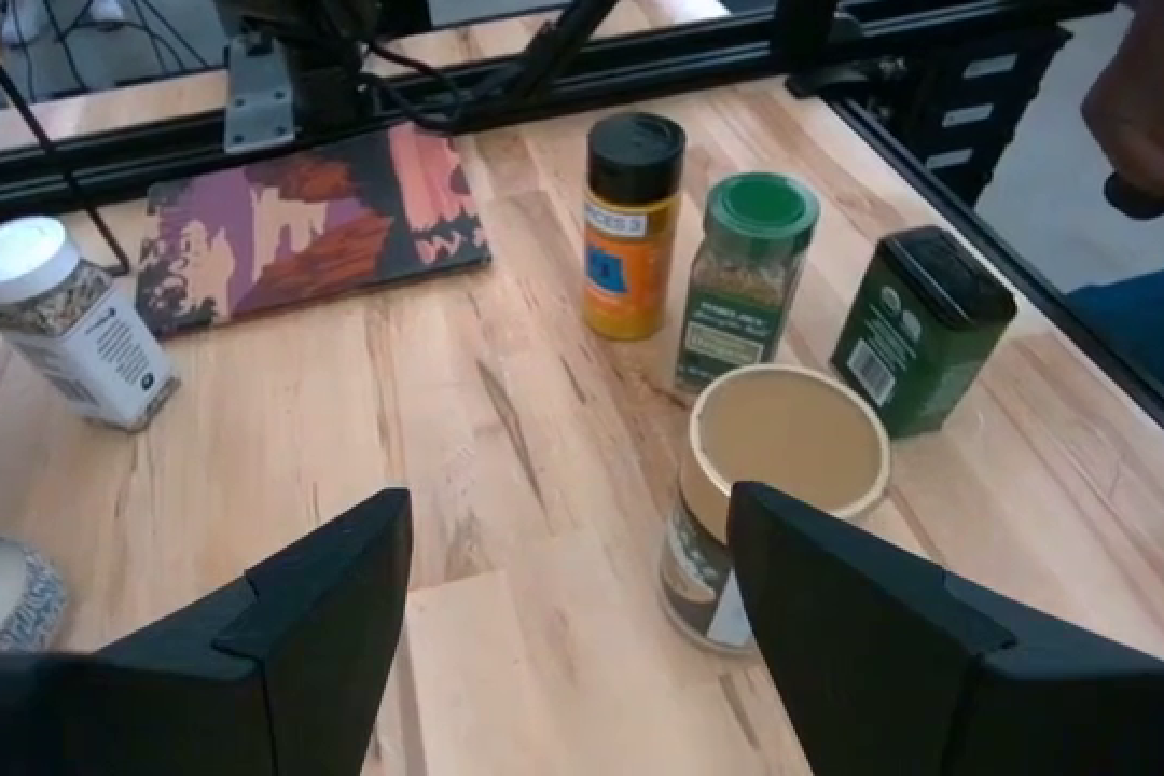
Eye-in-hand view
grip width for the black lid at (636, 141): 4.0 centimeters.
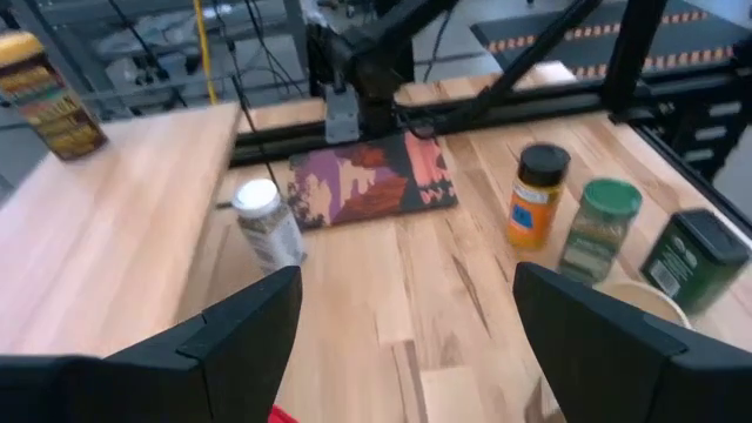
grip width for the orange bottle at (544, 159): 4.1 centimeters.
